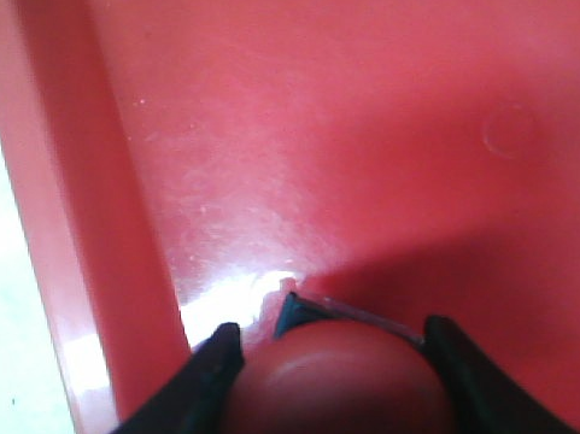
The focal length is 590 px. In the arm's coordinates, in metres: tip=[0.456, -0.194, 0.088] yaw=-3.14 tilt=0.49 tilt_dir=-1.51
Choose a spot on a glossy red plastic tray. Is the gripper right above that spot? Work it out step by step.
Glossy red plastic tray: pixel (462, 124)
Spot straight below the gripper: (346, 367)
Error right in the picture ~ 0.036 m
Error up in the picture ~ 0.065 m
Picture right, in the arm's axes = (cos(yaw), sin(yaw)) = (cos(-3.14), sin(-3.14)) = (-1.000, -0.002)
Picture up, in the arm's axes = (-sin(yaw), cos(yaw)) = (0.002, -1.000)
Move = error right * picture right + error up * picture up = 0.036 * (-1.000, -0.002) + 0.065 * (0.002, -1.000) = (-0.036, -0.065) m
New position = tip + move = (0.456, -0.194) + (-0.036, -0.065) = (0.420, -0.259) m
Distance to move = sqrt((-0.036)**2 + (-0.065)**2) = 0.074 m
Lined up (within 0.02 m)? 0.074 >= 0.02, so no
